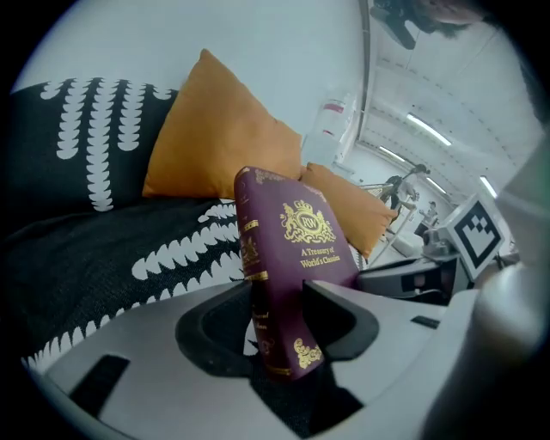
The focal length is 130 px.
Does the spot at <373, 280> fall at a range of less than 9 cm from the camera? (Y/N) N
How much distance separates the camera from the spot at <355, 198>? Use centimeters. 38.0 cm
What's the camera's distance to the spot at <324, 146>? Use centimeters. 91.5 cm
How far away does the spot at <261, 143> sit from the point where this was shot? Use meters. 0.336 m
